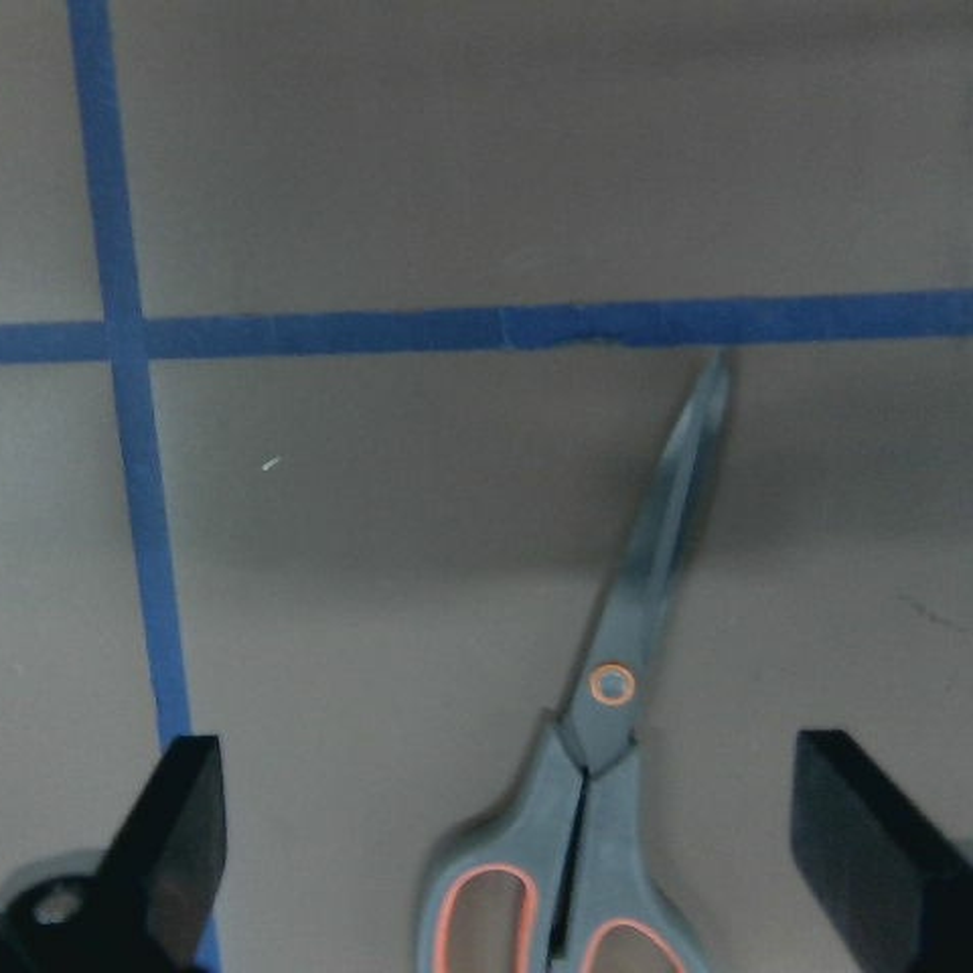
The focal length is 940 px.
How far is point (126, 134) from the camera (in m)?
0.213
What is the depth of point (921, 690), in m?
0.211
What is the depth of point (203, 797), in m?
0.125
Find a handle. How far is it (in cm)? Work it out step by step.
Position in the image: (526, 842)
Edge pixels: (450, 842), (565, 865)
Apparent size = √((565 - 450)² + (865 - 842)²) = 117 px
Actual size ≈ 2.9 cm
Distance = focal length × actual size / apparent size = 940 × 2.9 / 117 = 23.3 cm
